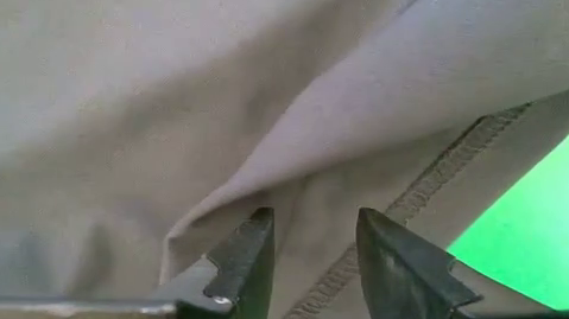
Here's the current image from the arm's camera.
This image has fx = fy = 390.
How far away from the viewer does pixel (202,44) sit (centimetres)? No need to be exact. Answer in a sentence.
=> The estimated depth of pixel (202,44) from the camera is 12 centimetres.
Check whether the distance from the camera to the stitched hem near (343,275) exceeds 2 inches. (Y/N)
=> Y
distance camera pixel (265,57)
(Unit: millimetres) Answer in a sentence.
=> The range from the camera to pixel (265,57) is 116 millimetres.
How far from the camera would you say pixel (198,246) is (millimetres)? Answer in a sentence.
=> Along the camera's viewing axis, pixel (198,246) is 107 millimetres out.
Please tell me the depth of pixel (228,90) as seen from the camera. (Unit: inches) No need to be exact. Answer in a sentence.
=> Pixel (228,90) sits 5 inches from the camera.
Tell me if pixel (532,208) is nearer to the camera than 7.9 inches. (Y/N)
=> Y
